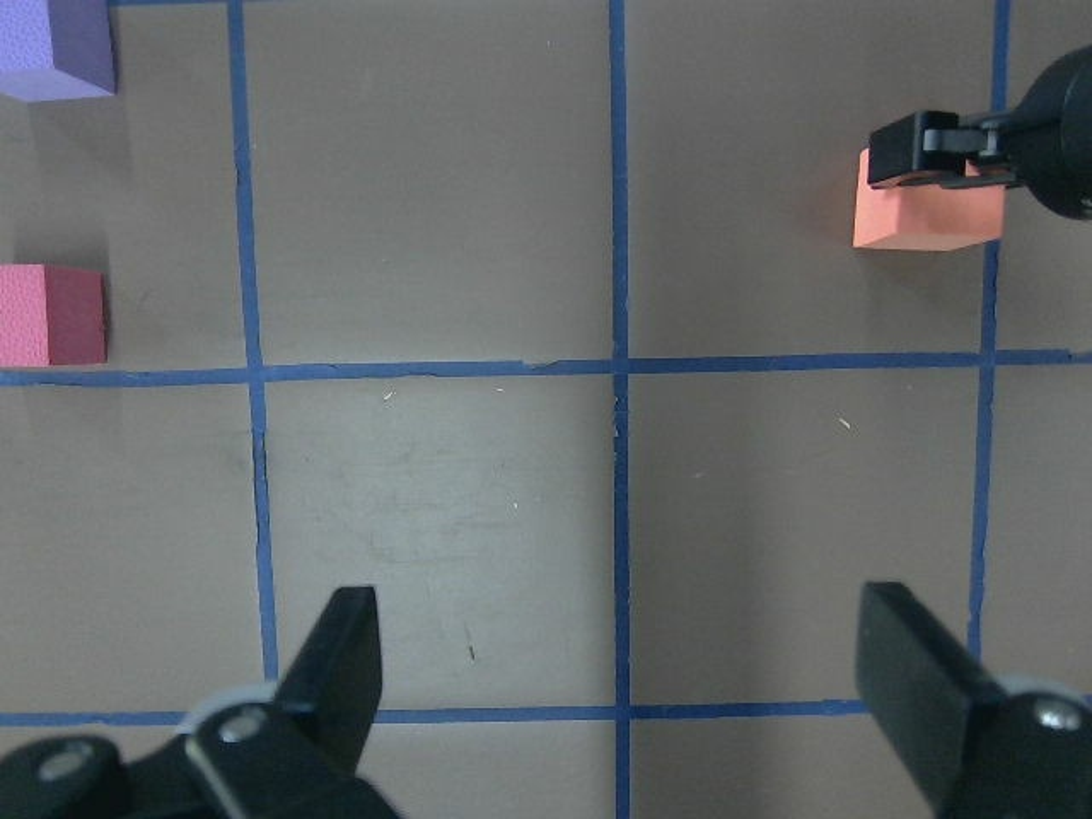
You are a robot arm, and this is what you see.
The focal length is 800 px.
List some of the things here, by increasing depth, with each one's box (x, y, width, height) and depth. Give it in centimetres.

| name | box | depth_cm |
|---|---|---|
| purple block | [0, 0, 116, 102] | 44.4 |
| pink block | [0, 264, 106, 103] | 45.8 |

